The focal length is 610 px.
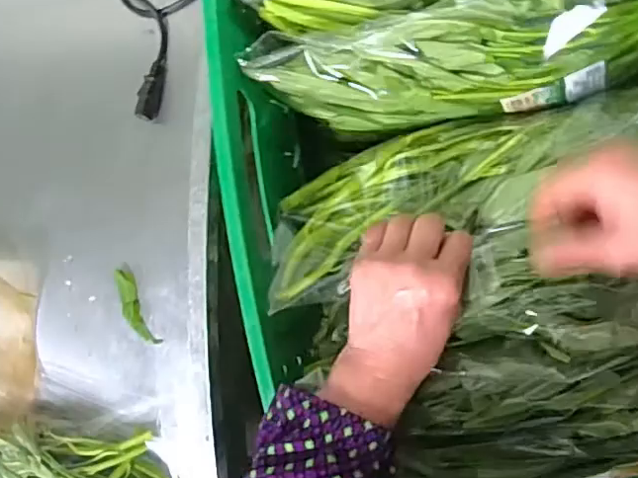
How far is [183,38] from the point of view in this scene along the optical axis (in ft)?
1.984

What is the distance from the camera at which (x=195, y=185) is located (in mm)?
554

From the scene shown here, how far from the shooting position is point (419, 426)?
437 mm

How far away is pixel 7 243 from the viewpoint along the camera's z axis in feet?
2.252

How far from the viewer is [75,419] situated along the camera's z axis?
633mm

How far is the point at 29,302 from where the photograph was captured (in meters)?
0.667

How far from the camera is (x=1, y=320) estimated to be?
0.682 meters

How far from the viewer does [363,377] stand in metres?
0.386

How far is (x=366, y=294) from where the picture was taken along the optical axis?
39.6cm
